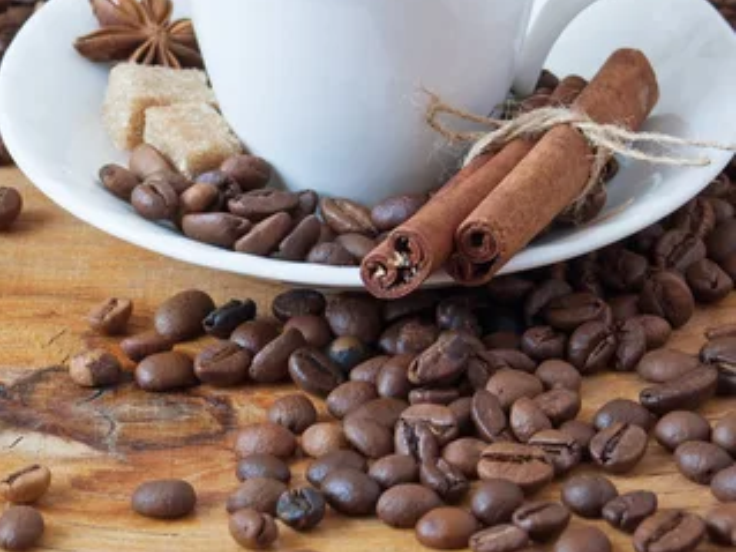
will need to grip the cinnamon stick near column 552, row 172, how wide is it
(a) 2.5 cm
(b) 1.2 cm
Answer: b
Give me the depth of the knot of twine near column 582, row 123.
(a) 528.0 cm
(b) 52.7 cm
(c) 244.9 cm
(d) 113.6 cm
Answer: b
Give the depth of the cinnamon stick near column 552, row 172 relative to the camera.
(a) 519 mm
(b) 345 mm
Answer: a
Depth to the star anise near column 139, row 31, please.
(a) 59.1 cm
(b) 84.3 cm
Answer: a
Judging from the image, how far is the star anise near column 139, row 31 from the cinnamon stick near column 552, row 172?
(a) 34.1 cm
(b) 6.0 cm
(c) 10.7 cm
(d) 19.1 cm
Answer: c
